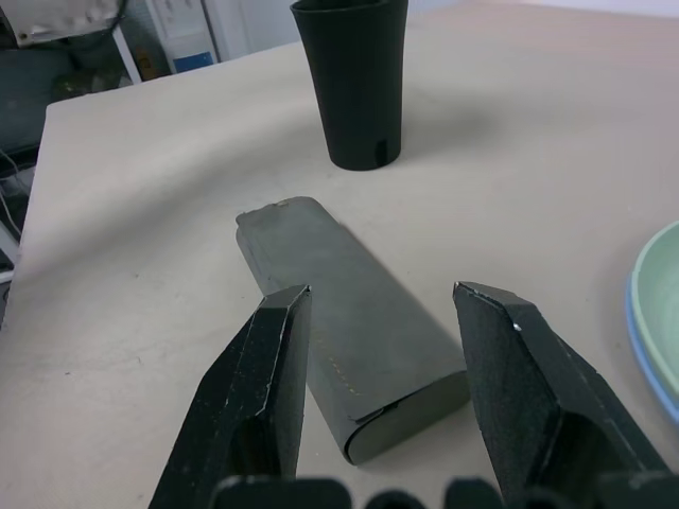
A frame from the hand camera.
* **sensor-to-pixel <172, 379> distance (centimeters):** 19.9
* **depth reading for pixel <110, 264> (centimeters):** 27.7
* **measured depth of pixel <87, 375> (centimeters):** 20.7
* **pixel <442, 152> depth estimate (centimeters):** 32.3
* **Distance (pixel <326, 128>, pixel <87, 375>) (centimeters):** 22.4
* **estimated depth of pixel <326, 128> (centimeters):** 31.7
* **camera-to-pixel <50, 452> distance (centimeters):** 17.8
